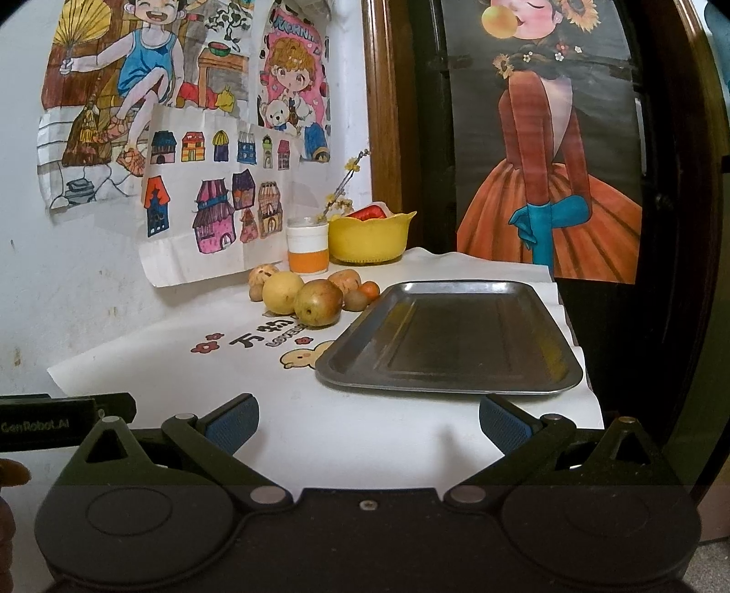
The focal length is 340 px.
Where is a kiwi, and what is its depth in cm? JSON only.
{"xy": [356, 299], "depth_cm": 42.0}
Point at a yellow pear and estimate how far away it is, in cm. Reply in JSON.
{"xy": [283, 292], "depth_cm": 39.8}
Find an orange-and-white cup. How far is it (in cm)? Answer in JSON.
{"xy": [308, 249], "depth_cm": 61.6}
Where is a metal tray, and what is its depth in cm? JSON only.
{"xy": [450, 340], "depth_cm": 32.2}
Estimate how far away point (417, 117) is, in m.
0.866
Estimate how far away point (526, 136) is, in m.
0.803
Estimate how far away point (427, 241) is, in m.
1.021
